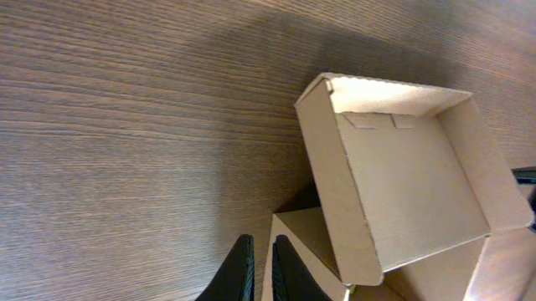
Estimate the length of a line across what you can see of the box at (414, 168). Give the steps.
Real size ≈ 13.6 cm
Edge pixels: (400, 83), (430, 255)
Apparent size = √((430 − 400)² + (255 − 83)²) = 175 px
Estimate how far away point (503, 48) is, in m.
0.357
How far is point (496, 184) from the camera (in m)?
0.261
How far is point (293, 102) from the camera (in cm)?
23.3
